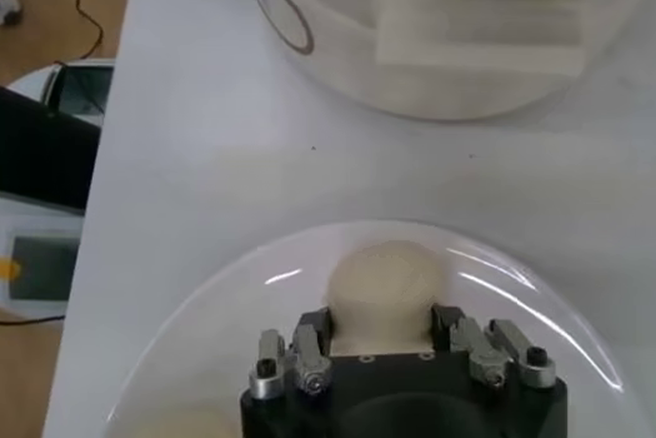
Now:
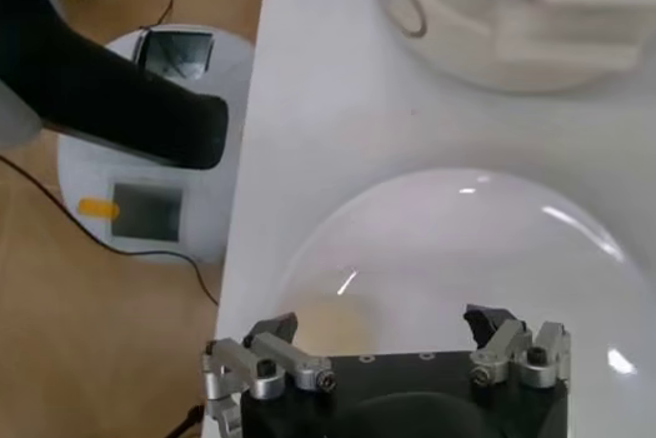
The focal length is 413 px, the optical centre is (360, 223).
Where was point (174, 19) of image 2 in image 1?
[101, 54]
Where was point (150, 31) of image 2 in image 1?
[65, 66]
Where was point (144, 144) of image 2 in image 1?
[44, 192]
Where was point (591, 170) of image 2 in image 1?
[538, 213]
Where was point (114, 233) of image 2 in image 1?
[13, 296]
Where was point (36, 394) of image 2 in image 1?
out of view
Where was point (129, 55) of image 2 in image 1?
[37, 92]
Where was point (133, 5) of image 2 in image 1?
[56, 41]
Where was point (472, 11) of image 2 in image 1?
[355, 9]
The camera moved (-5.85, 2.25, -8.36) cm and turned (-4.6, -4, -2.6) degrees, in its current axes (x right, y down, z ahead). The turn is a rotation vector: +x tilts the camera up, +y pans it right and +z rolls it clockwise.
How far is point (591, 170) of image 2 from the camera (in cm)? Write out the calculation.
Same point in image 1: (538, 213)
Lens distortion: small
With the camera's turn undone = (538, 213) rotated by (4.6, 4, 2.6) degrees = (575, 188)
Shift in y = 188 - 170 = 18 px
Pixels from centre = 188 - 223 = -35 px
Depth = (focal length * move down - pixels from centre * move ahead) / shift = (413 * 2.25 - (-35) * (-8.36)) / 18 = (929.25 - 292.6) / 18 = 636.65 / 18 = 35.4 cm
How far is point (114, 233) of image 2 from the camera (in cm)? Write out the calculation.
Same point in image 1: (13, 296)
Lens distortion: small
With the camera's turn undone = (13, 296) rotated by (4.6, 4, 2.6) degrees = (60, 245)
Shift in x = 60 - 114 = -54 px
Pixels from centre = 60 - 360 = -300 px
Depth = (focal length * move right - pixels from centre * move ahead) / shift = (413 * (-5.85) - (-300) * (-8.36)) / (-54) = (-2416.05 - 2508) / (-54) = -4924.05 / (-54) = 91.2 cm
